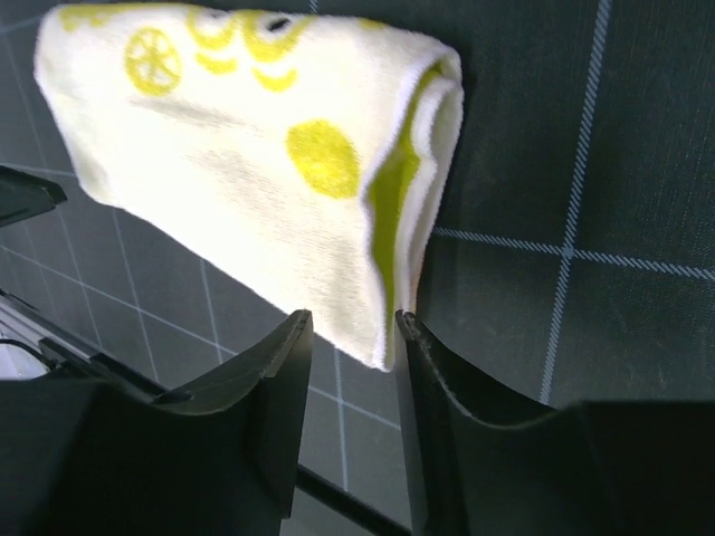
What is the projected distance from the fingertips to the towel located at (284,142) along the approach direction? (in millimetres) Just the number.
72
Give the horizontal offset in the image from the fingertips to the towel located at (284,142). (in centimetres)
2.8 left
